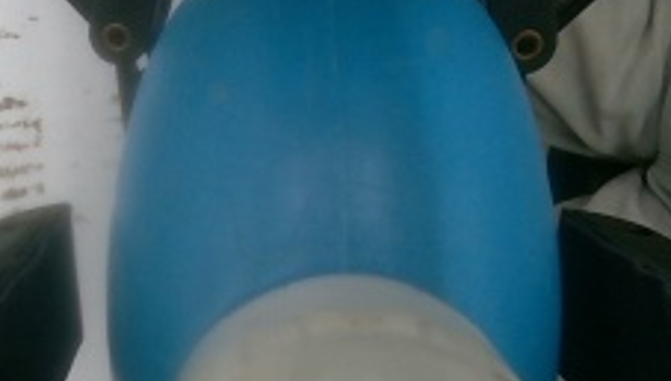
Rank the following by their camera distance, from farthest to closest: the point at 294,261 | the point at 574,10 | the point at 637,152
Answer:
the point at 637,152
the point at 574,10
the point at 294,261

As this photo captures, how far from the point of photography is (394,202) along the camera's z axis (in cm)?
7.4

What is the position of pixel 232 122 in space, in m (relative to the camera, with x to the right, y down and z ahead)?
(-0.012, -0.008, 0.075)

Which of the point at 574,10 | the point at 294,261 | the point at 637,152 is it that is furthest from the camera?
the point at 637,152

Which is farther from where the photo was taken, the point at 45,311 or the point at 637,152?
the point at 637,152

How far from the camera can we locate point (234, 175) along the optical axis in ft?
0.24

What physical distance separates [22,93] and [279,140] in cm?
27.7

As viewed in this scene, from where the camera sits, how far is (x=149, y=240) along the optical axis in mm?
76

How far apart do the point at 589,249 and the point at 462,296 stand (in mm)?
26

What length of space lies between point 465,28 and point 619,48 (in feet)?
1.34

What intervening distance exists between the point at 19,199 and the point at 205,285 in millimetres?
274

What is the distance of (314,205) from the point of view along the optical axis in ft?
0.24

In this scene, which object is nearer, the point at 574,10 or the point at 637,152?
the point at 574,10

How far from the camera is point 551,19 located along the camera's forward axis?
0.309ft

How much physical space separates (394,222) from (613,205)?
18.17 inches

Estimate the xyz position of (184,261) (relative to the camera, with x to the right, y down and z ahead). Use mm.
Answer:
(-18, 8, 73)

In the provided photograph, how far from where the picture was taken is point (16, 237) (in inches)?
3.31

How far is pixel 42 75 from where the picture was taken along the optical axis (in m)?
0.30

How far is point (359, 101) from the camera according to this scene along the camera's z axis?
0.07 metres

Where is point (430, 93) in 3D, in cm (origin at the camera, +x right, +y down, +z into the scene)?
(1.1, -1.1, 7.7)

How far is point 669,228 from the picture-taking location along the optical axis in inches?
18.75

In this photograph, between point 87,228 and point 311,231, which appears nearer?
point 311,231

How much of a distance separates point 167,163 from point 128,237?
11mm
